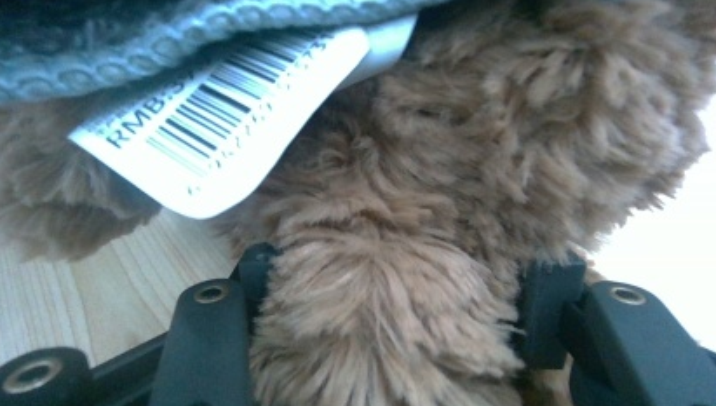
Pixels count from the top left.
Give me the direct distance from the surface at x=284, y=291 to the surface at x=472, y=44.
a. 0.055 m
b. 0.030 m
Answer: a. 0.055 m
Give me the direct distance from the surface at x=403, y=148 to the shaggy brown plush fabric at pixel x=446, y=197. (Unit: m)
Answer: 0.012 m
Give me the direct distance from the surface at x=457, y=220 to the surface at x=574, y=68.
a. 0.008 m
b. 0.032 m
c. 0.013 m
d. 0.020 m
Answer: b. 0.032 m
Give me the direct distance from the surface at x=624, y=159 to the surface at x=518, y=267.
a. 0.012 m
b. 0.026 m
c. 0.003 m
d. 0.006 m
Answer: b. 0.026 m
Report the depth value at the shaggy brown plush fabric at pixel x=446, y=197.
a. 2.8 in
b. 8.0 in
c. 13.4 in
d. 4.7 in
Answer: a. 2.8 in
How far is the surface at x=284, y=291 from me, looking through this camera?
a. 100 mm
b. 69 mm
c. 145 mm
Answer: b. 69 mm
